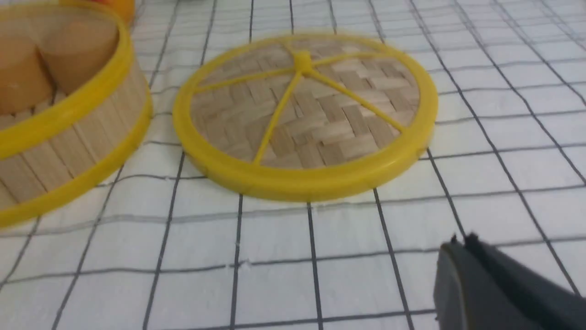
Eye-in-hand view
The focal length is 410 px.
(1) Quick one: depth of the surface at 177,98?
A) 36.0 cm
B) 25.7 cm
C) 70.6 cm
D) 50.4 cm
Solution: A)
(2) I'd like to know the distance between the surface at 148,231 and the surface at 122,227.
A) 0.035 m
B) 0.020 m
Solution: B)
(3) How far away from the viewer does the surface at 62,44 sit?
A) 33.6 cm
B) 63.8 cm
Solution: A)
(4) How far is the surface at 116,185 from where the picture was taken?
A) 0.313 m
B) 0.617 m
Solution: A)
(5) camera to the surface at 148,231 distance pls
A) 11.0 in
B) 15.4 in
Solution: A)
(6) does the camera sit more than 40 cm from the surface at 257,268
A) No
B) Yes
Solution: A)
